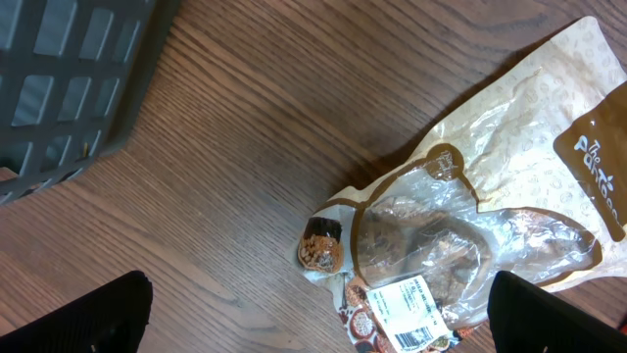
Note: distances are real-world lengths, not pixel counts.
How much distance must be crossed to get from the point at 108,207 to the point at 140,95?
0.107 meters

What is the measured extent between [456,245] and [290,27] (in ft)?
0.583

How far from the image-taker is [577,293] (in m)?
0.212

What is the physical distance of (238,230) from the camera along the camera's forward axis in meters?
0.254

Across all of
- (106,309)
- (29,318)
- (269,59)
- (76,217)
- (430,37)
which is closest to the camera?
(106,309)

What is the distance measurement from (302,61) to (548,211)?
0.579 ft

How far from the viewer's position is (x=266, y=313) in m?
0.265

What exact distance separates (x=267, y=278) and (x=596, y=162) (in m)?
0.229

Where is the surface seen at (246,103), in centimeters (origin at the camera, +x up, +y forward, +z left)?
(5.4, 23.0, 5.0)

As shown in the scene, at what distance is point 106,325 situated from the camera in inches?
2.94

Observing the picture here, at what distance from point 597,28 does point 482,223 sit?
12.5 centimetres

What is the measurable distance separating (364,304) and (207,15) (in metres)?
0.229

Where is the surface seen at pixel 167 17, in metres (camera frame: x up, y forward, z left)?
(0.111, 0.218, 0.103)

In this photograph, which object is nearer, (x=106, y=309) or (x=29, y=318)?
(x=106, y=309)

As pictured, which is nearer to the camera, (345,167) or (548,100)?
(548,100)

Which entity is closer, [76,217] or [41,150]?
[41,150]

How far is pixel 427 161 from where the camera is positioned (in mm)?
198

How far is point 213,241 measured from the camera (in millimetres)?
261

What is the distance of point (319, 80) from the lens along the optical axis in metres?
0.217

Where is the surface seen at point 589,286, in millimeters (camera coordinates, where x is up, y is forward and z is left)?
(-73, 210, -182)

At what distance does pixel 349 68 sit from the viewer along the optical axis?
212 mm

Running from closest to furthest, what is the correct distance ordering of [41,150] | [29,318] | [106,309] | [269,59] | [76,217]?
[106,309]
[41,150]
[269,59]
[76,217]
[29,318]

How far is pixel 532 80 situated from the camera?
6.89 inches
